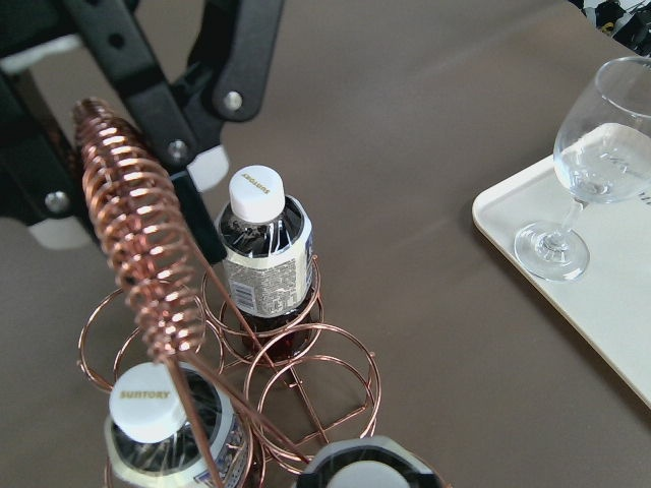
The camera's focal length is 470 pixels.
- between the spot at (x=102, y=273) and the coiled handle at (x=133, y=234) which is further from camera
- the spot at (x=102, y=273)
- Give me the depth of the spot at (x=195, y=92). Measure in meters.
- roughly 0.120 meters
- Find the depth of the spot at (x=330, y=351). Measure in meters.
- roughly 0.426 meters
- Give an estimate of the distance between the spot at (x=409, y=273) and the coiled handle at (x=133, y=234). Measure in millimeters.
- roughly 377 millimeters
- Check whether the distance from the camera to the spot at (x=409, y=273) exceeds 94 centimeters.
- no
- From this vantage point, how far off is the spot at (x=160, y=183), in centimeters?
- roughly 11.6 centimeters
